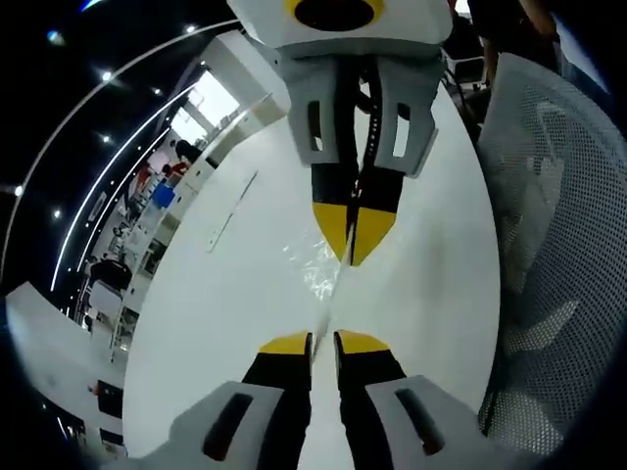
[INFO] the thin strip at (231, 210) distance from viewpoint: 22.0 inches
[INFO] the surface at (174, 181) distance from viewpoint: 114.7 inches
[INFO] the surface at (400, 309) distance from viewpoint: 7.5 inches
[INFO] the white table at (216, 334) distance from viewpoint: 12.3 inches
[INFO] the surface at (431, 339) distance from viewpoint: 6.1 inches
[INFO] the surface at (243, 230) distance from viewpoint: 17.7 inches
